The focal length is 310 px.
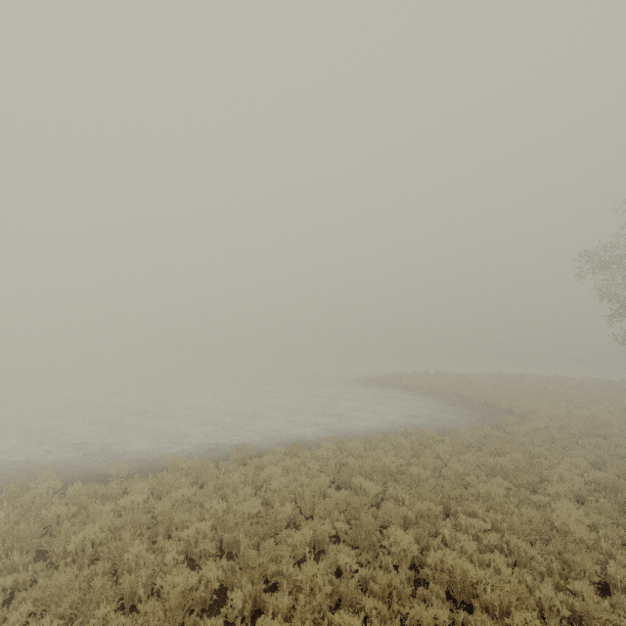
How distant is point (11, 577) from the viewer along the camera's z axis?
5320mm

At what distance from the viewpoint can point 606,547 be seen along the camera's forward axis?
6.54m

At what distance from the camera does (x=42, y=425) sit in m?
14.8

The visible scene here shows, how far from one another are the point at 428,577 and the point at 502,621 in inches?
48.6

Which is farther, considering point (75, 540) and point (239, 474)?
point (239, 474)

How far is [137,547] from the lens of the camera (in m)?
5.75

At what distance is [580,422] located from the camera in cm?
1625

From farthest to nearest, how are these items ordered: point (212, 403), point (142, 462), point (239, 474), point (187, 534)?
point (212, 403)
point (142, 462)
point (239, 474)
point (187, 534)

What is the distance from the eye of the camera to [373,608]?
5074 mm

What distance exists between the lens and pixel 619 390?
82.6ft

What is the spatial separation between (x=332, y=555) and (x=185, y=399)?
58.1ft

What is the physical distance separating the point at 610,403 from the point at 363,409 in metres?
17.1

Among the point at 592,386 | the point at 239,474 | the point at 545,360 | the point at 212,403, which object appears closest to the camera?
the point at 239,474

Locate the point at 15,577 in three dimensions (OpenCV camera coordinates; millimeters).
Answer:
(-5215, 4633, 5480)

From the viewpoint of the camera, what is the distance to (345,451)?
37.6 feet

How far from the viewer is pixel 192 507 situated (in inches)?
287

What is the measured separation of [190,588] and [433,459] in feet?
27.2

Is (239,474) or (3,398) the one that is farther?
(3,398)

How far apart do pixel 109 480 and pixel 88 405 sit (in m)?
12.2

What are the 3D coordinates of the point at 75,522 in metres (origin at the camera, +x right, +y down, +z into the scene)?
(-5.24, 4.64, 6.92)
